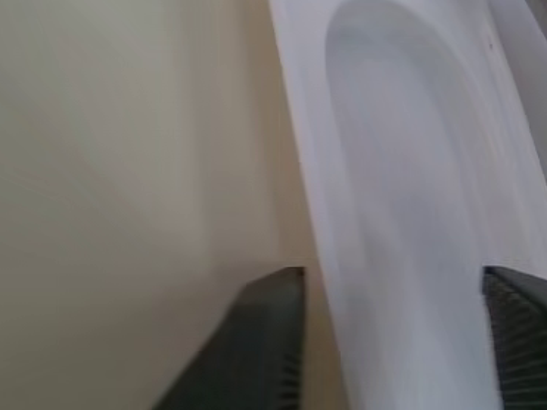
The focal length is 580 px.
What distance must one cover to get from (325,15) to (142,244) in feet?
0.253

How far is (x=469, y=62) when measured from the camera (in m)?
0.185

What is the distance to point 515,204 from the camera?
176mm

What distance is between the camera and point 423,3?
0.591ft

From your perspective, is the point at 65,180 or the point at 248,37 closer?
the point at 65,180

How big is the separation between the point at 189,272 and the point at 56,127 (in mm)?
32

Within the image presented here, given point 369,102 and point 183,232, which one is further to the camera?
point 369,102

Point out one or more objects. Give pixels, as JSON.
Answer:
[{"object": "thin white insert", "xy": [423, 279]}]

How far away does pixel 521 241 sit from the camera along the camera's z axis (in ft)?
0.566

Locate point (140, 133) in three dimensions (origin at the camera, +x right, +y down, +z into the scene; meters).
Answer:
(-0.023, -0.013, 0.108)

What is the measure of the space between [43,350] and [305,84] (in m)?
0.074

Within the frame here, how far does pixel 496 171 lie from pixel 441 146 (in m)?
0.021

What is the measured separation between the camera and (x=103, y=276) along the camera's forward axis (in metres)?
0.093

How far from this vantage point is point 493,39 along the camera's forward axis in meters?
0.198

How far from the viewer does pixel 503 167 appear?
0.585 feet

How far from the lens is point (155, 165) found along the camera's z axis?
106 mm

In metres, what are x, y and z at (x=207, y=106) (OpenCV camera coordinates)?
(-0.013, -0.019, 0.118)

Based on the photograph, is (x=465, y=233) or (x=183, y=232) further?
(x=465, y=233)
